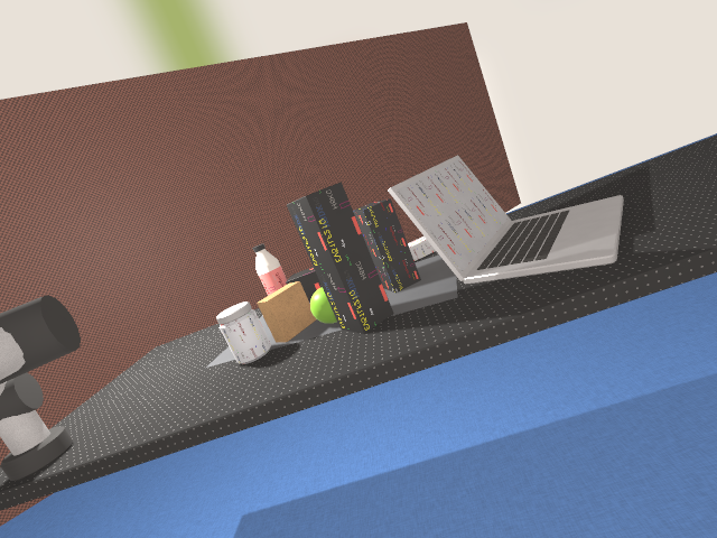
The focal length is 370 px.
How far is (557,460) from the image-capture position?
1.31 m

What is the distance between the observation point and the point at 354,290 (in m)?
0.59

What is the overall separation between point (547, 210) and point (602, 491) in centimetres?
91.7

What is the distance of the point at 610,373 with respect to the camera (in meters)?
1.60

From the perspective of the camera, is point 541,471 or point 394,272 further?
point 541,471

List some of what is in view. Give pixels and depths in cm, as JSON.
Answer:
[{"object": "bottle", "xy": [269, 270], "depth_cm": 95.0}, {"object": "box", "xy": [287, 312], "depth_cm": 71.8}, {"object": "jar", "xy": [243, 333], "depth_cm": 66.4}]

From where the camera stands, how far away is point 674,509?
3.381ft

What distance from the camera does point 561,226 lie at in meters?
0.68

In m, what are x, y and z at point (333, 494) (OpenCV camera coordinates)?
(-0.105, 0.940, 1.561)

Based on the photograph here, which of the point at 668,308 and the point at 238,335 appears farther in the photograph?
the point at 668,308

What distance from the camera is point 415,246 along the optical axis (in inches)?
35.54

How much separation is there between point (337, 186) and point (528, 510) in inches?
47.89

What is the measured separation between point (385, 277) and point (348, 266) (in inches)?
6.86

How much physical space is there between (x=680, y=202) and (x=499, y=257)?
0.29 m

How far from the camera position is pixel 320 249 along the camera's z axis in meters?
0.59

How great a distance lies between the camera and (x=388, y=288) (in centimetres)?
76.4

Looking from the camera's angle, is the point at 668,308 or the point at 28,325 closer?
the point at 28,325

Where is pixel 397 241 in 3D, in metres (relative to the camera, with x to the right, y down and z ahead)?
(0.075, -0.053, 0.724)
